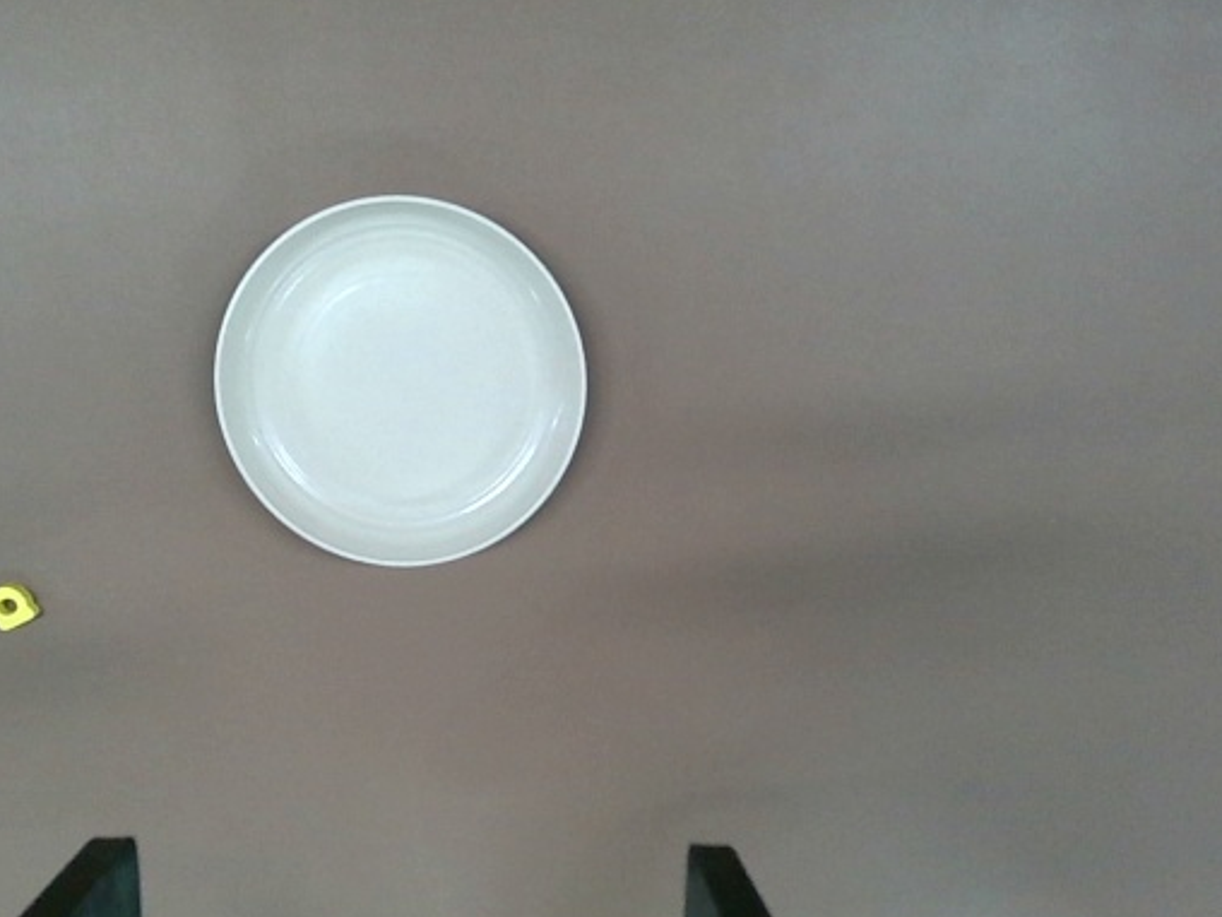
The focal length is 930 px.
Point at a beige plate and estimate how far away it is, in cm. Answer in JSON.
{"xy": [398, 381], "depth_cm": 51.7}
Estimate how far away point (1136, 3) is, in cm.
47.6
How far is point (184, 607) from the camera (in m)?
0.56
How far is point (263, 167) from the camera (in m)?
0.49
